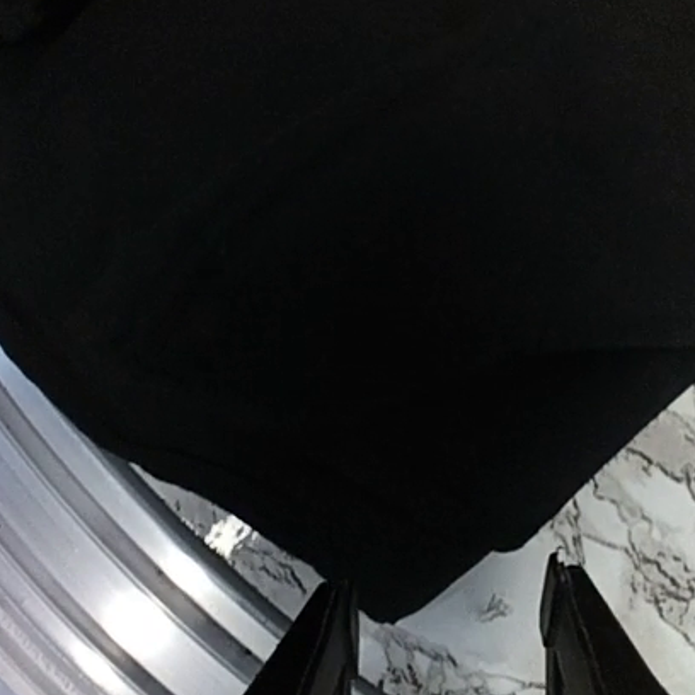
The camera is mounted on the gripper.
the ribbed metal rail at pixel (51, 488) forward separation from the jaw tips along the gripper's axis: 0.030 m
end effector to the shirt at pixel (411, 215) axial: 0.057 m
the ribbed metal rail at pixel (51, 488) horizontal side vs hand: Left
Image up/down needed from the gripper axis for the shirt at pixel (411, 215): Up
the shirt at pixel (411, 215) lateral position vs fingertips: Left: 0.005 m
